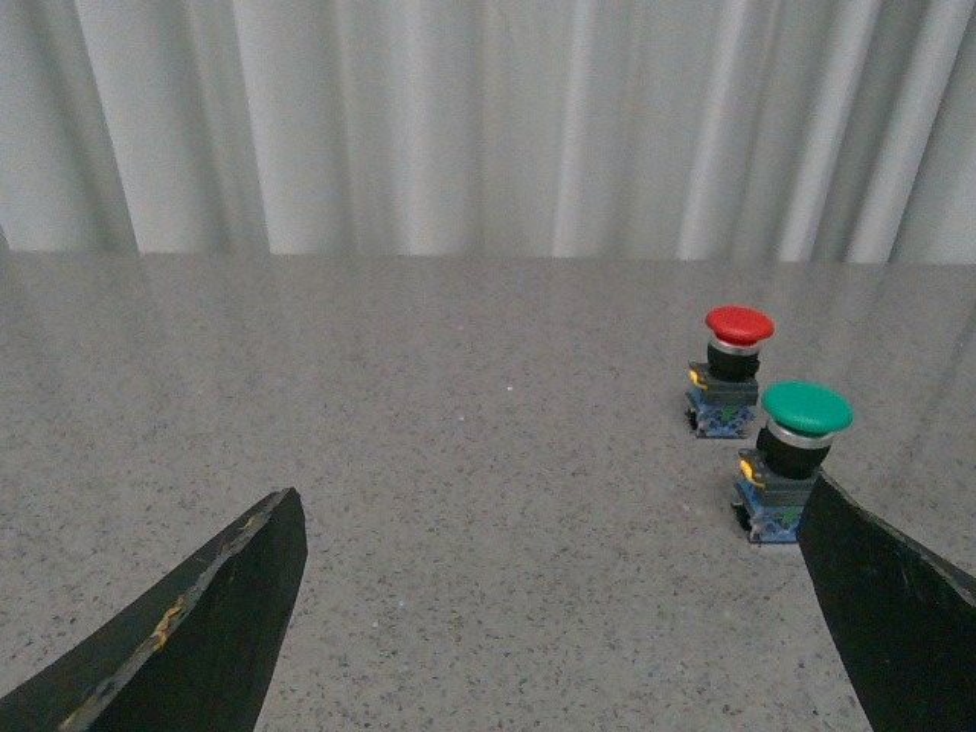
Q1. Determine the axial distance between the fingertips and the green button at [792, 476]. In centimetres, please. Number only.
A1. 14.6

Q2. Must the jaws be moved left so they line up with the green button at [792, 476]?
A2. no

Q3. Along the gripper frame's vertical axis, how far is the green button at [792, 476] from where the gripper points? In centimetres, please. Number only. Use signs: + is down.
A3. 11.5

